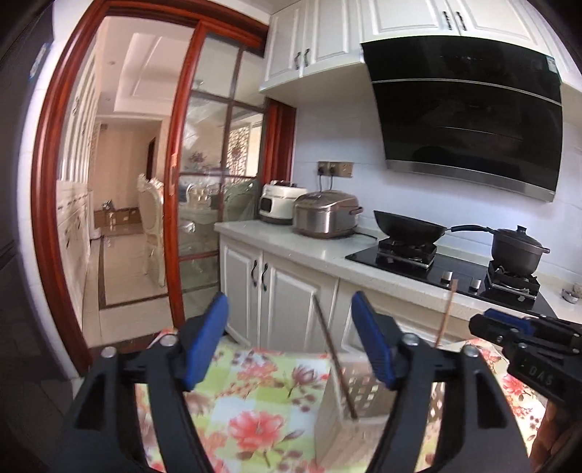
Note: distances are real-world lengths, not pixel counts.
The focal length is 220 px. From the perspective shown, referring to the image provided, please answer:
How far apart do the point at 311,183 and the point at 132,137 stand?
5.088 m

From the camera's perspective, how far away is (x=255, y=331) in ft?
3.598

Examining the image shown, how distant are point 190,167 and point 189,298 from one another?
0.822 meters

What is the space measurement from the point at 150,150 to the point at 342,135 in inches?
203.90

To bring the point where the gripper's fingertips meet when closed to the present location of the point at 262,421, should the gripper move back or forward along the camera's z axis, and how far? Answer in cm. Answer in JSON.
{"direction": "forward", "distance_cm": 11.1}

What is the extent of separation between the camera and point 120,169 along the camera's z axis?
13.192ft

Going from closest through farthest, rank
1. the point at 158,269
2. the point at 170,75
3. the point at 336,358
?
the point at 336,358, the point at 158,269, the point at 170,75

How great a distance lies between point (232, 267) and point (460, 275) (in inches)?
41.43

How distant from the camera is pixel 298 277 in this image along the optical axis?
838 millimetres

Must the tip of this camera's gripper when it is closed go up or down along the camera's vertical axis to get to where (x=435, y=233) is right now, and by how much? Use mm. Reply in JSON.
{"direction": "up", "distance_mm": 55}

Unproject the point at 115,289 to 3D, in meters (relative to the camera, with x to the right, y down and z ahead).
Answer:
(-1.773, 0.502, 1.732)

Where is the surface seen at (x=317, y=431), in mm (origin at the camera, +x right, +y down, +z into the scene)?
(35, 245, 207)

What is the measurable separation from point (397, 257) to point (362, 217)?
50.6cm

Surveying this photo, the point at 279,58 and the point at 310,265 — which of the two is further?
the point at 279,58

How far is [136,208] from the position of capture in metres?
4.491

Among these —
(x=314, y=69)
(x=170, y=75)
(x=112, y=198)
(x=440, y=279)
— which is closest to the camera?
(x=440, y=279)

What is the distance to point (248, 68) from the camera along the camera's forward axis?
121.6 cm

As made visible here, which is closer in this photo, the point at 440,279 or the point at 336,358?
the point at 336,358

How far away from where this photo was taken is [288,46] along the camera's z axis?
0.973m

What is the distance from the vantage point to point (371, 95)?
1.020 meters

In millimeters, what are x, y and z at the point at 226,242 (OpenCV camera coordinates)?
(-339, 16, 1165)

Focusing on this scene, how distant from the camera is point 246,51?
1.151 meters

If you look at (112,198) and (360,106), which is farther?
(112,198)

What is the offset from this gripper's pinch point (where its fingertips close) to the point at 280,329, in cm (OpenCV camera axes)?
(-4.1, 36.8, 81.8)

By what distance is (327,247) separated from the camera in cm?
88.0

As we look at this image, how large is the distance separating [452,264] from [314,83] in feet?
3.667

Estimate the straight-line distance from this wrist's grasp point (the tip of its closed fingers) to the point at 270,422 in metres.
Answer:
0.253
